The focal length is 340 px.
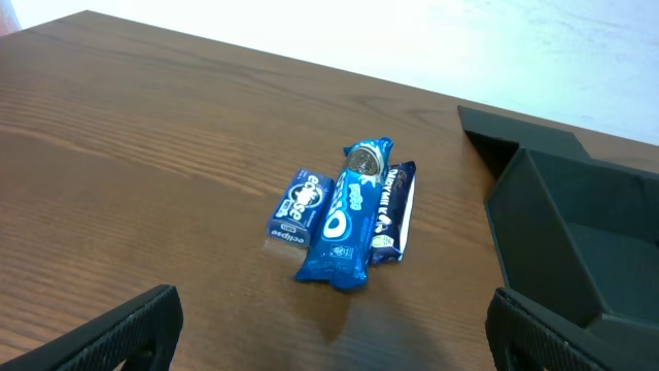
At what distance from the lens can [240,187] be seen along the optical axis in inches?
13.17

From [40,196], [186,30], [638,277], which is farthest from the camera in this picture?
[186,30]

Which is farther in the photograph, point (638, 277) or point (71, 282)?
point (638, 277)

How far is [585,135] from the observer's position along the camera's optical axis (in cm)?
56.6

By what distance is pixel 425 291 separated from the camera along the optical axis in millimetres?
280

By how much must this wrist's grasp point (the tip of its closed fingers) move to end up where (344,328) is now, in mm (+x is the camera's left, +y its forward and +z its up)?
(-10, 150, -71)

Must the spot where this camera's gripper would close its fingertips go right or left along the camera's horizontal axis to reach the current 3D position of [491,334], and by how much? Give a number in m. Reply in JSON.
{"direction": "right", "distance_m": 0.046}

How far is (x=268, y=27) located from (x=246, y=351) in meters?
0.530

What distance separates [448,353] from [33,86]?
537mm

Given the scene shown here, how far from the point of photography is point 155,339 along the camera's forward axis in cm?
8.4

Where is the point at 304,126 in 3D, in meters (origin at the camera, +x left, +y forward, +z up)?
(0.036, 0.437, 0.078)

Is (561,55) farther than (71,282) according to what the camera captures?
Yes

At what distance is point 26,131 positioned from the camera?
34.3 centimetres

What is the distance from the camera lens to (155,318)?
84 mm

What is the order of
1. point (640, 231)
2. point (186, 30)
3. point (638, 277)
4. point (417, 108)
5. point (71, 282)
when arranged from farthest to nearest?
1. point (186, 30)
2. point (417, 108)
3. point (640, 231)
4. point (638, 277)
5. point (71, 282)

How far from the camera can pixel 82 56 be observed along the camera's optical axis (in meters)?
0.479

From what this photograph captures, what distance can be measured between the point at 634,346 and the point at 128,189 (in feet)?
1.302

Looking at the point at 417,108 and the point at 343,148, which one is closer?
the point at 343,148

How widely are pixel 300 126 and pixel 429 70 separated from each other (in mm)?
284

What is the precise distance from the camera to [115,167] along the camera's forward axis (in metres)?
0.326

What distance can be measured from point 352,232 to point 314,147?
0.557 ft

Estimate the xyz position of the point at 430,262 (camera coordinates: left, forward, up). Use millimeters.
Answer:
(-90, 304, -69)

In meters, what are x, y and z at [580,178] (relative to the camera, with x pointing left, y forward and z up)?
(-0.248, 0.330, 0.007)

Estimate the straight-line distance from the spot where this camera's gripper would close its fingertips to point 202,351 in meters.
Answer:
0.165

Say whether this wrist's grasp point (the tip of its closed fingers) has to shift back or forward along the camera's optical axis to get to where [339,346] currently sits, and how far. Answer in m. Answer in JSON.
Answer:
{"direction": "forward", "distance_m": 0.139}

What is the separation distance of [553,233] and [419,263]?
4.25 inches

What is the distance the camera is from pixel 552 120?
59.5 cm
